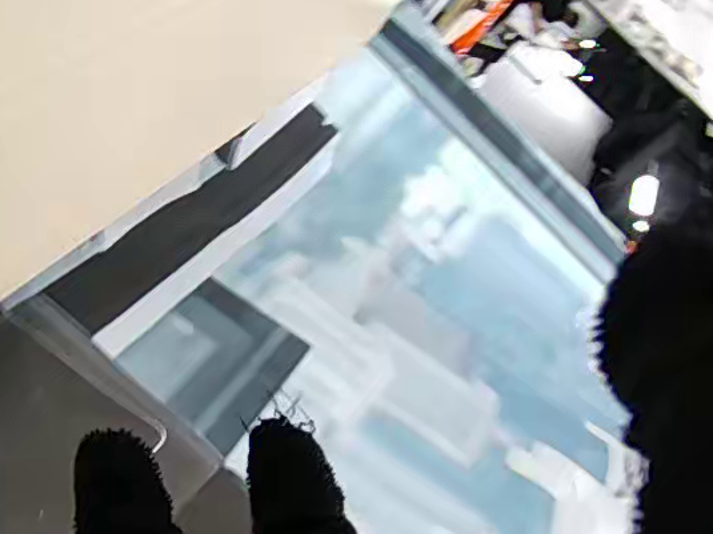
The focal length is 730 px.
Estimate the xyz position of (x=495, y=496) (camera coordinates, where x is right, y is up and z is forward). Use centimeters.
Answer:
(12.4, -21.0, 67.0)

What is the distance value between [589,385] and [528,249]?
0.748ft

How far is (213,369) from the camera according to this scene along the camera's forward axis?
61.7 centimetres

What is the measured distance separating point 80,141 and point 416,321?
1.632ft

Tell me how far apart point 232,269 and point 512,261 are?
442 mm

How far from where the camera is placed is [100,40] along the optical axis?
1.081 feet

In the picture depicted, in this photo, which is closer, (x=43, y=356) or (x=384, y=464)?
(x=43, y=356)

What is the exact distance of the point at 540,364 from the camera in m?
0.88

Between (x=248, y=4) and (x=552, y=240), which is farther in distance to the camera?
(x=552, y=240)

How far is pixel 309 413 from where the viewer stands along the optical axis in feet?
2.07

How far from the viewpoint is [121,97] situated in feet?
1.31

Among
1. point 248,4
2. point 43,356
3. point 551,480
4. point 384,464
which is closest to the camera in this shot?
point 248,4

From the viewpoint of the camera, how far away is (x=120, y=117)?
41.8 cm

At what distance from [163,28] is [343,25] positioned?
413 millimetres

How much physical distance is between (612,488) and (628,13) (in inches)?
96.44

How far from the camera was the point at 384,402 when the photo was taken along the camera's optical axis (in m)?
0.69

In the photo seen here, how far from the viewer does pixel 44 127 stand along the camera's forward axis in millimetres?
338

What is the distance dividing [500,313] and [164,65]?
23.67 inches

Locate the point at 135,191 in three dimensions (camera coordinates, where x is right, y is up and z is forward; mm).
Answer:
(-169, 58, 546)

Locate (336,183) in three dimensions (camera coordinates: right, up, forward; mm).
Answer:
(-30, 105, 960)

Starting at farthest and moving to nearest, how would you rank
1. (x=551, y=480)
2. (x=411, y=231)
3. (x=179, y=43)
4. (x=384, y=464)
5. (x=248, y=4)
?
(x=411, y=231) > (x=551, y=480) > (x=384, y=464) > (x=248, y=4) > (x=179, y=43)

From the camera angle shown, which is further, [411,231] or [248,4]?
[411,231]

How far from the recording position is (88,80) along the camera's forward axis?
0.35 m
